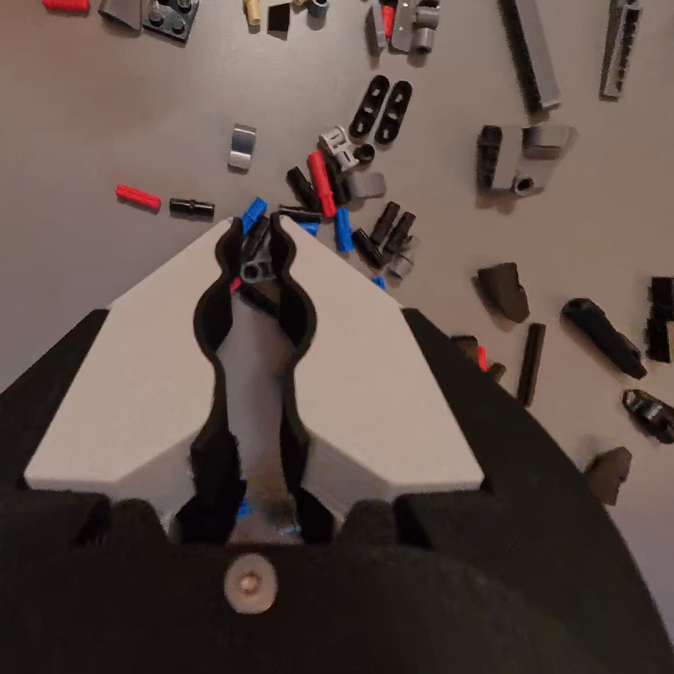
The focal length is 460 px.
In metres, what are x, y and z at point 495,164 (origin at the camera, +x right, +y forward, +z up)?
(0.054, 0.166, 0.062)

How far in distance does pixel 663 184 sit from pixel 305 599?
211mm

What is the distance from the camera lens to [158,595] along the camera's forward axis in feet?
0.17

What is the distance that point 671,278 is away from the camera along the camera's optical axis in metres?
0.19

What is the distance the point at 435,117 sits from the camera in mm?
171

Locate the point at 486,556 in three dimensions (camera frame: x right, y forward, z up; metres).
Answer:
(0.017, 0.064, -0.025)

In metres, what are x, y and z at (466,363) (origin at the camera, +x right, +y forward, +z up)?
(0.022, 0.089, -0.004)

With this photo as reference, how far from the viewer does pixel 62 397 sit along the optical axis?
71 mm

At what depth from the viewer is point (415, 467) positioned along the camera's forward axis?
0.07m

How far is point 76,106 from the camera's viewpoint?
0.14 meters

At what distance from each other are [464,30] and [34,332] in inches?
7.65

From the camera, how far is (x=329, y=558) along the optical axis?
57 mm

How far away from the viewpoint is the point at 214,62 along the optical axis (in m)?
0.15

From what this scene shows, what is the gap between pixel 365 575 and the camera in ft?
0.18
